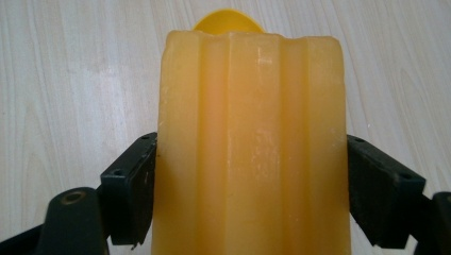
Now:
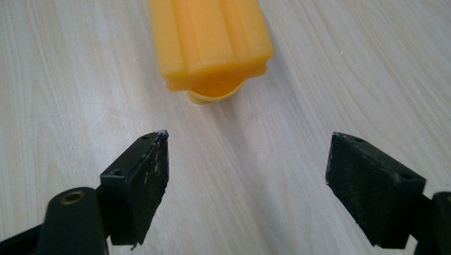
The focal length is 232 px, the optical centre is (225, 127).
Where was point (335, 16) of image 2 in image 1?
[370, 80]
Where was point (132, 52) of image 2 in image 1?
[142, 86]
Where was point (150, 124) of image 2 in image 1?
hidden
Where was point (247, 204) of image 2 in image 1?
out of view
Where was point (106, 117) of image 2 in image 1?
[105, 159]
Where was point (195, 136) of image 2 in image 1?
hidden
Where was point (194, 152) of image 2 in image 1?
hidden
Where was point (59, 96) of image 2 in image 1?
[55, 126]
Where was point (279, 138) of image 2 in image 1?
hidden
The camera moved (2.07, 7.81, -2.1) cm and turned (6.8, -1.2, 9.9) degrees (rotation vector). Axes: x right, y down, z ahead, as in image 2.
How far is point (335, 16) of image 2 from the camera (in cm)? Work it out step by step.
Match in image 1: (370, 80)
Lens distortion: small
Corrected for the turn = (370, 80) rotated by (-6.8, 1.2, -9.9) degrees = (366, 83)
Shift in y = 83 - 16 = 67 px
Pixels from centre = 83 - 127 = -44 px
Depth = (focal length * move down - pixels from centre * move ahead) / shift = (232 * 7.81 - (-44) * (-2.1)) / 67 = (1811.92 - 92.4) / 67 = 1719.52 / 67 = 25.7 cm
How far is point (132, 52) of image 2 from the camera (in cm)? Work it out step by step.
Match in image 1: (142, 86)
Lens distortion: small
Corrected for the turn = (142, 86) rotated by (-6.8, 1.2, -9.9) degrees = (145, 128)
Shift in y = 128 - 52 = 76 px
Pixels from centre = 128 - 127 = 1 px
Depth = (focal length * move down - pixels from centre * move ahead) / shift = (232 * 7.81 - 1 * (-2.1)) / 76 = (1811.92 - (-2.1)) / 76 = 1814.02 / 76 = 23.9 cm
